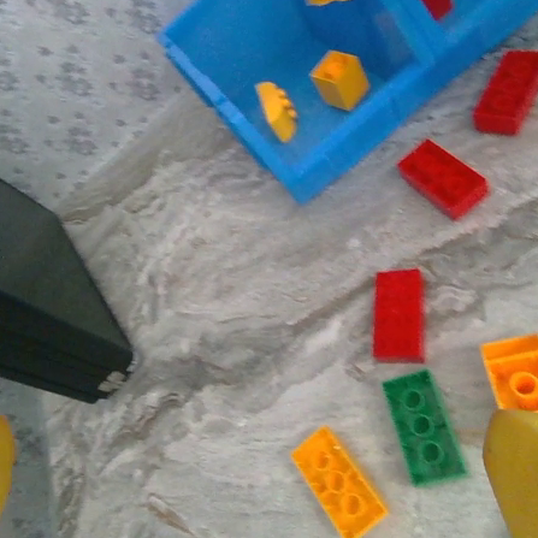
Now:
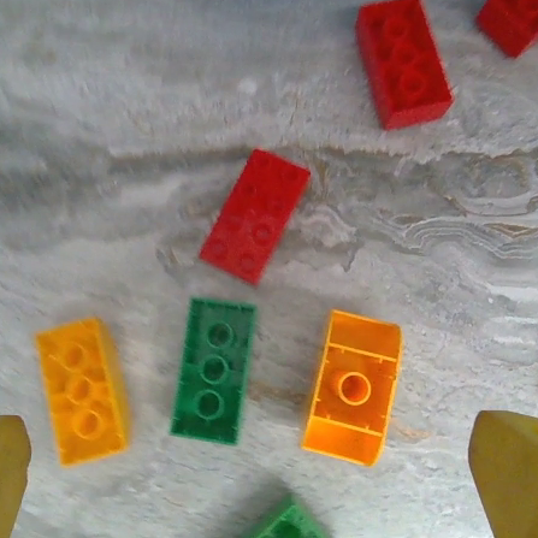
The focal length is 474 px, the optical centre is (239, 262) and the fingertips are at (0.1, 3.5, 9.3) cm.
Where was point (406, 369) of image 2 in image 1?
out of view
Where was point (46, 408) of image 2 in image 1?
[319, 509]
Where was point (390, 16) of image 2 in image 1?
[418, 158]
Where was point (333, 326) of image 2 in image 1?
[485, 351]
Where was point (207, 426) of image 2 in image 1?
[439, 471]
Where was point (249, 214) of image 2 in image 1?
[394, 315]
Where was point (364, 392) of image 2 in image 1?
[534, 385]
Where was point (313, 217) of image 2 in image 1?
[439, 297]
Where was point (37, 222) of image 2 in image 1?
[261, 388]
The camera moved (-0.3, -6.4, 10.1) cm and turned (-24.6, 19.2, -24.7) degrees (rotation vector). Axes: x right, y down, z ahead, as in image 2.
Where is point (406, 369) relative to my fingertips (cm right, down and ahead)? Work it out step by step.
Match in image 1: out of view, so can't triangulate
Estimated depth ≈ 23.4 cm
Right of the camera = (x - centre x) * depth / focal length = (406 - 239) * 23.4 / 474 = 8.2 cm
Down from the camera = (y - centre y) * depth / focal length = (369 - 262) * 23.4 / 474 = 5.3 cm
From the fingertips = (right, down, depth) - fingertips = (8.2, 5.3, 23.4) - (0.1, 3.5, 9.3) = (8.1, 1.8, 14.1) cm
Between the fingers? no
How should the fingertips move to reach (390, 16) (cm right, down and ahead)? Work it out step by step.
Match in image 1: (418, 158)
Lens distortion: small
Without the rotation = (418, 158) rotated by (24.6, -19.2, 24.7) degrees = (343, -2)
Disparity in x = 343 - 390 = -47 px
Pixels from centre = 343 - 239 = 104 px
Depth = (focal length * move right - pixels from centre * move ahead) / disparity = (474 * (-0.3) - 104 * 10.1) / (-47) = (-142.2 - 1050.4) / (-47) = -1192.6 / (-47) = 25.4 cm
Right of the camera ≈ 8.2 cm
Down from the camera ≈ -13.4 cm
From the fingertips = (right, down, depth) - fingertips = (8.2, -13.4, 25.4) - (0.1, 3.5, 9.3) = (8.1, -16.9, 16.1) cm
Between the fingers? no
